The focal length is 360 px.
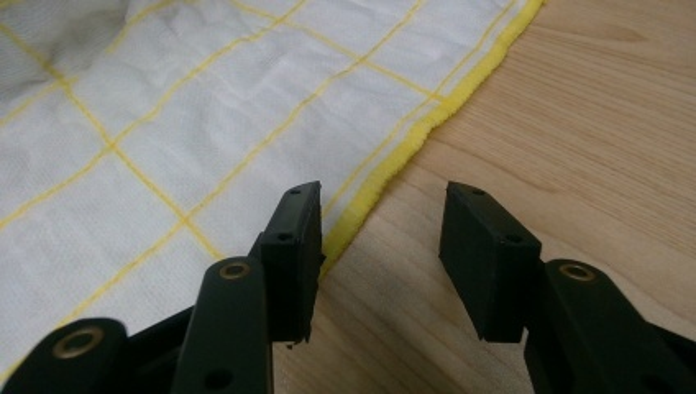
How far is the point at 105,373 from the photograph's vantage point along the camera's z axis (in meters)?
0.05

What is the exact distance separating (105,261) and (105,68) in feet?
0.31

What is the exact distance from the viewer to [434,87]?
0.14 metres

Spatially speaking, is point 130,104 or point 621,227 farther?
point 130,104

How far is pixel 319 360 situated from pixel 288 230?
4.4 centimetres

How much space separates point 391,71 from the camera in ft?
0.49

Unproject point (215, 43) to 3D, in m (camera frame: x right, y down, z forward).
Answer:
(-0.060, -0.070, 0.163)

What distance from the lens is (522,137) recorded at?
0.13 m

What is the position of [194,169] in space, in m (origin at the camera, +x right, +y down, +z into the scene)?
(-0.055, -0.010, 0.128)

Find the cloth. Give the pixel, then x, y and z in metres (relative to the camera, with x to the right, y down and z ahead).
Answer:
(164, 123), at (-0.072, -0.029, 0.139)

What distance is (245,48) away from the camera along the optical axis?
0.525 feet

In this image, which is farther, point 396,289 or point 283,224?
point 396,289

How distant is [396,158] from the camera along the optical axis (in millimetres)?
125

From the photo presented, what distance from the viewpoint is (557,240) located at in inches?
4.33

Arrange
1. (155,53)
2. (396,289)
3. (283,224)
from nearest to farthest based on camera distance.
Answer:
(283,224) → (396,289) → (155,53)

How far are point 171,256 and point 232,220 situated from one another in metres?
0.02

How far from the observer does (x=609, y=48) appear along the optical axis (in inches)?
5.92

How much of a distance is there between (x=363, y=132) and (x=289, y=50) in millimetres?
58
